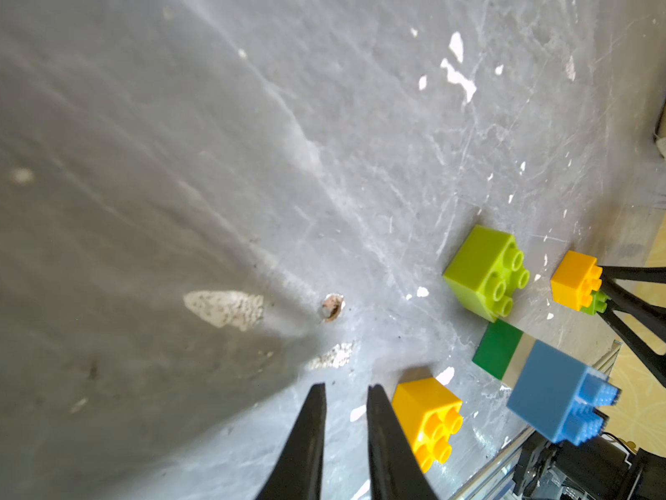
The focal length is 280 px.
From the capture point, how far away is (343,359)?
11.4 centimetres

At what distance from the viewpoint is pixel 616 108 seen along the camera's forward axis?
0.201 meters

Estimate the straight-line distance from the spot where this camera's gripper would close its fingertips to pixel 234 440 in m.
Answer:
0.038

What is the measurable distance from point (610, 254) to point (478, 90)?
0.327 metres

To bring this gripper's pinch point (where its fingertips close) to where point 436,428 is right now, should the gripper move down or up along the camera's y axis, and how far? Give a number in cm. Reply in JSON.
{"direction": "down", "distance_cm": 3.0}

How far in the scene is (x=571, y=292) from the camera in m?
0.211

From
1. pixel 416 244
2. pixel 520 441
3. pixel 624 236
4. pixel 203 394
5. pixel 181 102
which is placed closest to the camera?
pixel 181 102

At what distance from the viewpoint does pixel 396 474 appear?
0.060 m

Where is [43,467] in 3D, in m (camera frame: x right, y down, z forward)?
(-0.068, 0.048, 0.069)

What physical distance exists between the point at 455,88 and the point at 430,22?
0.080ft

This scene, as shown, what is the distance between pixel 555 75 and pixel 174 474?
0.760 feet

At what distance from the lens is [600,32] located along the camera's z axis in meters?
0.156

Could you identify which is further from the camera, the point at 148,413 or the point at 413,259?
the point at 413,259

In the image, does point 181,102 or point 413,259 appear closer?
point 181,102

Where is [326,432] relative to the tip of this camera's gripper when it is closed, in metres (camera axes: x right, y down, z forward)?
(-0.006, 0.024, 0.025)

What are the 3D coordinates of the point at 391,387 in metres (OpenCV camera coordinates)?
(0.029, 0.064, 0.138)

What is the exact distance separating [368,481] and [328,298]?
0.370 feet

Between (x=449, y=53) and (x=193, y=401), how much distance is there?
0.139m

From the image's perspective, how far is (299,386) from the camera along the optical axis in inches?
4.14

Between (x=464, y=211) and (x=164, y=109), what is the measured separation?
0.403 feet

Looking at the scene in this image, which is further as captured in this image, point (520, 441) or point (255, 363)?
point (520, 441)

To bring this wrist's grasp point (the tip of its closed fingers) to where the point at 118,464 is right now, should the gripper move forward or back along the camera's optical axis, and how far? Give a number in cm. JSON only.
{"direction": "back", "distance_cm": 1.9}

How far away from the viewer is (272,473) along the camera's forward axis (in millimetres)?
62

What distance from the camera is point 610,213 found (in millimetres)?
263

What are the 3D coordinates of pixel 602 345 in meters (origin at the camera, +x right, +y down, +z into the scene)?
(0.430, 0.143, 0.430)

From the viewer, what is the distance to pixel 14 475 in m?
0.066

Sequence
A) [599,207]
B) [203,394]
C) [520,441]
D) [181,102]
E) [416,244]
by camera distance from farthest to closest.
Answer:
[520,441], [599,207], [416,244], [203,394], [181,102]
